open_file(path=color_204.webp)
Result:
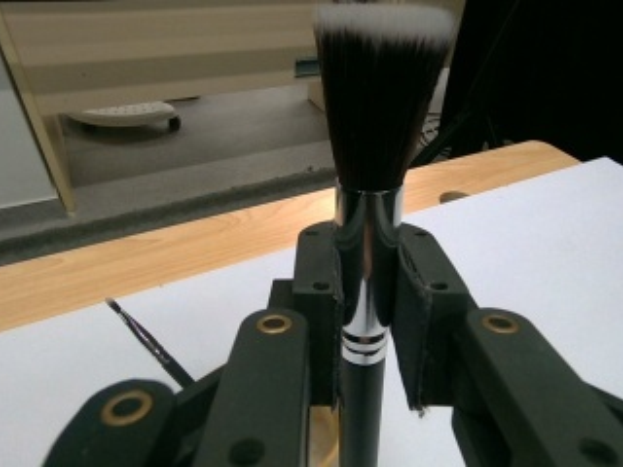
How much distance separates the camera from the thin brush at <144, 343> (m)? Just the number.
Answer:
0.30
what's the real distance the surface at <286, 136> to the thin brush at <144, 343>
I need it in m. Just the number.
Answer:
1.62
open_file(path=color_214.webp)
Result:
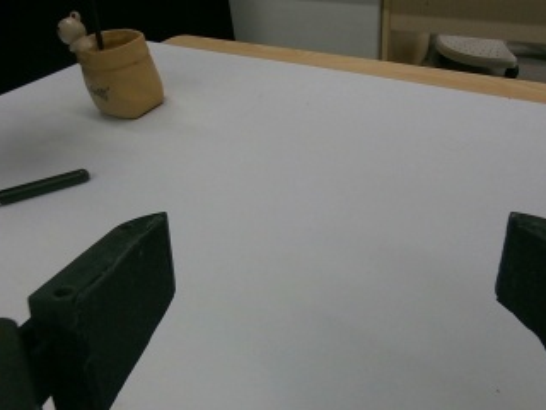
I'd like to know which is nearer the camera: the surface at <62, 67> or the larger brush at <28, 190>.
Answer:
larger brush at <28, 190>
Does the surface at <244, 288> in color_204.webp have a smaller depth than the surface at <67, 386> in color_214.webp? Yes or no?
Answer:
no
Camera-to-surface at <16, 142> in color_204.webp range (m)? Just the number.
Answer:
1.15
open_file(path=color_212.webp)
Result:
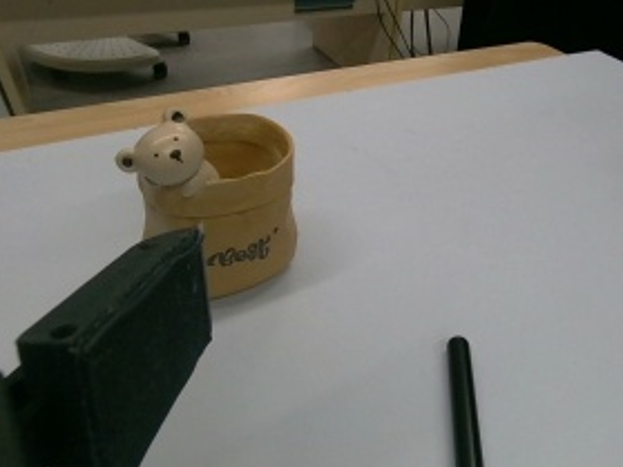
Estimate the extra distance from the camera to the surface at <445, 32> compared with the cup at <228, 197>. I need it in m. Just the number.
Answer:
1.79
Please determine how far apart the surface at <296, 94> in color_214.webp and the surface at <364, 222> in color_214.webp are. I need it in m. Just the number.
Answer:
0.22
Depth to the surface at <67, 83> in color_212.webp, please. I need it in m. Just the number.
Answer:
1.81
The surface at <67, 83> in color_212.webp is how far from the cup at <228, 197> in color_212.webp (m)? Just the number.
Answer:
1.85
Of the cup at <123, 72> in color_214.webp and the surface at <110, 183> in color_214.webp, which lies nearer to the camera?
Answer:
surface at <110, 183> in color_214.webp
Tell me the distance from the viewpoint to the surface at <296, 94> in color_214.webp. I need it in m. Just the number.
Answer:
0.43
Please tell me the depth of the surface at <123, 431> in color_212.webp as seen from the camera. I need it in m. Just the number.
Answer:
0.07
